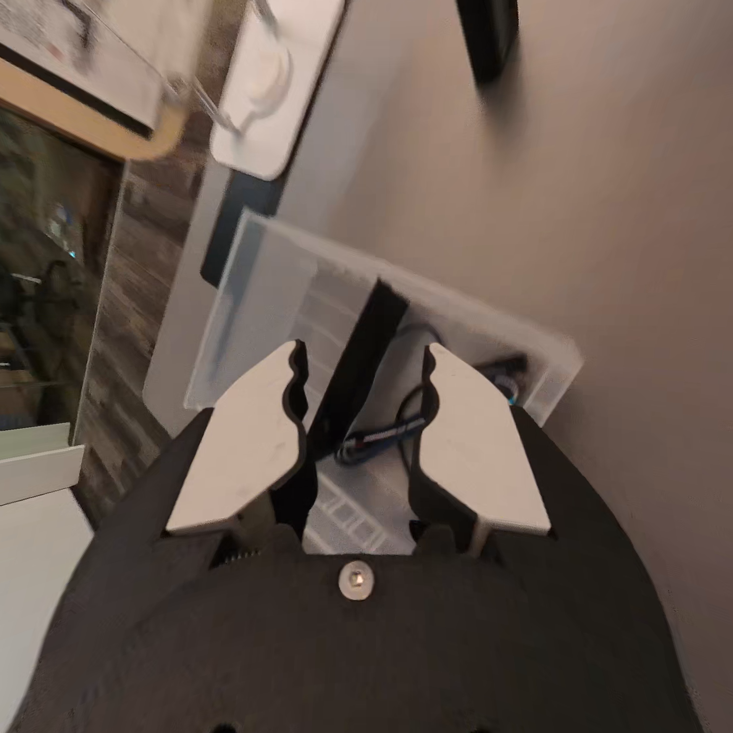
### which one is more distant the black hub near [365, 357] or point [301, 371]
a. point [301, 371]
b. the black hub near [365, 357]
b

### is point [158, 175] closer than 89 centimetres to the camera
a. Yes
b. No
b

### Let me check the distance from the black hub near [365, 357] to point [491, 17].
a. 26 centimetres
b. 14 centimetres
a

